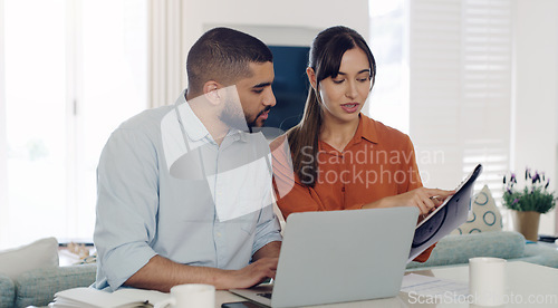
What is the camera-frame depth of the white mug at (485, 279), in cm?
110.6
